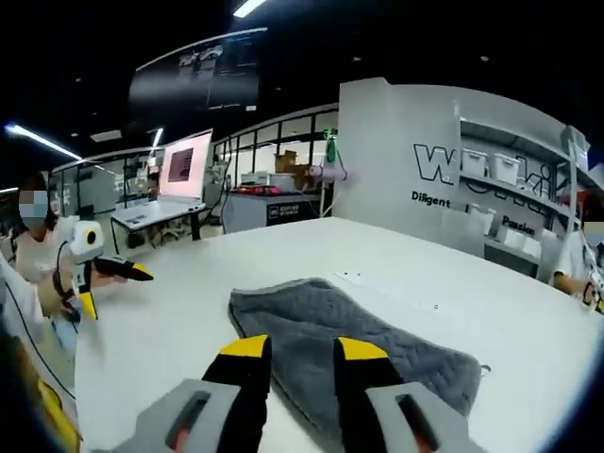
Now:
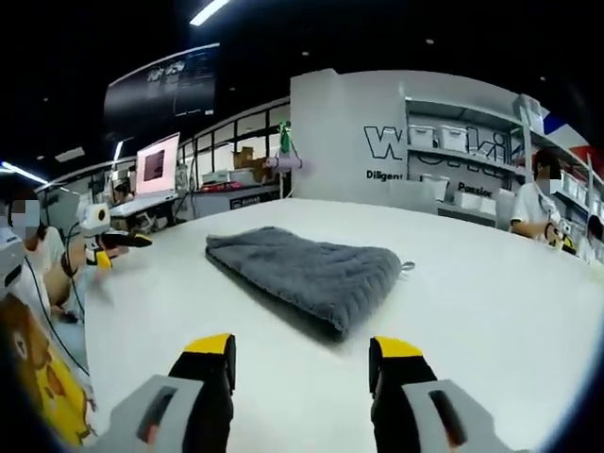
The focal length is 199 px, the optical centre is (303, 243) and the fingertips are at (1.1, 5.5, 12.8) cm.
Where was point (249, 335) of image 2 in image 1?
out of view
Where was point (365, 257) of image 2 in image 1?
[452, 374]
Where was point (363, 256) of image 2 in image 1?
[450, 372]
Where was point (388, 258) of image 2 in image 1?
[475, 378]
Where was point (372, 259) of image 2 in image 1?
[459, 379]
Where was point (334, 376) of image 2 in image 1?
out of view
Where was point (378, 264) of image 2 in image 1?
[465, 390]
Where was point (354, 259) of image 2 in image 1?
[439, 375]
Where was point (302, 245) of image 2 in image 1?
[367, 332]
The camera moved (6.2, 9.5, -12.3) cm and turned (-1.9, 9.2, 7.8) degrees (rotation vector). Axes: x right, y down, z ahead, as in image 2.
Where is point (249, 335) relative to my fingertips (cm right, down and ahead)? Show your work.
In image 1: out of view, so can't triangulate
Estimated depth ~ 21.1 cm
Right of the camera ~ -6.3 cm
Down from the camera ~ 10.9 cm
From the fingertips = (right, down, depth) - fingertips = (-6.3, 10.9, 21.1) - (1.1, 5.5, 12.8) = (-7.4, 5.4, 8.3) cm
Between the fingers? no
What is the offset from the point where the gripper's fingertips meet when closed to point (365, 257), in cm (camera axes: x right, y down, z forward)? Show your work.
In image 1: (452, 374)
Lens distortion: too large to triangulate
Estimated depth ~ 28.7 cm
Right of the camera ~ 9.3 cm
Down from the camera ~ 2.1 cm
From the fingertips = (right, down, depth) - fingertips = (9.3, 2.1, 28.7) - (1.1, 5.5, 12.8) = (8.2, -3.4, 15.9) cm
Between the fingers? no
